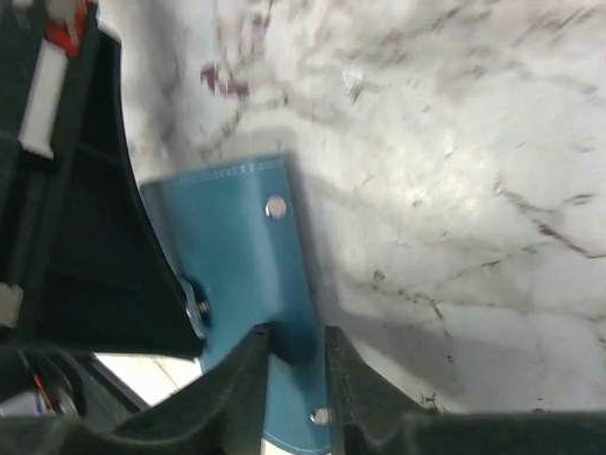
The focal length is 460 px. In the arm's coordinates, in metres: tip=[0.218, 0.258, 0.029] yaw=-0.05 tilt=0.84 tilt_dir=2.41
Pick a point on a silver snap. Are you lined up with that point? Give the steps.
Silver snap: at (274, 205)
Spot straight below the gripper: (313, 327)
Offset right in the image ≈ -0.012 m
Offset up in the image ≈ 0.041 m
Image right, in the arm's axes = (cos(yaw), sin(yaw)) = (cos(-0.05), sin(-0.05)) = (0.999, -0.050)
Image up, in the arm's axes = (-sin(yaw), cos(yaw)) = (0.050, 0.999)
Move = offset right × image right + offset up × image up = -0.012 × (0.999, -0.050) + 0.041 × (0.050, 0.999) = (-0.010, 0.042) m
Target = tip + move = (0.218, 0.258) + (-0.010, 0.042) = (0.208, 0.300) m
Length of the move = √((-0.010)² + 0.042²) = 0.043 m
Lined up (within 0.02 m)? 0.043 ≥ 0.02, so no
